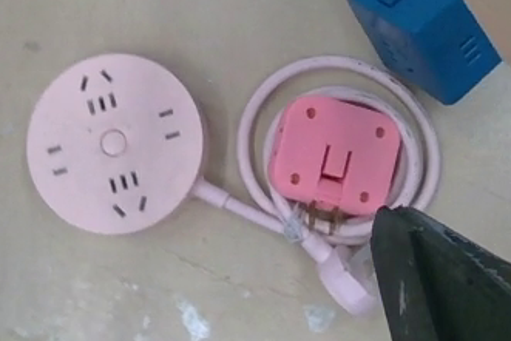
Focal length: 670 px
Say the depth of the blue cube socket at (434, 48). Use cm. 31.1 centimetres.
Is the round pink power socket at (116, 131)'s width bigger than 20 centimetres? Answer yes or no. No.
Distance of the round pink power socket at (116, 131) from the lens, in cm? 36.6 centimetres.
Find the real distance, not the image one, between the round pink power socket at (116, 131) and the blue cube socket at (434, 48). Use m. 0.172 metres.
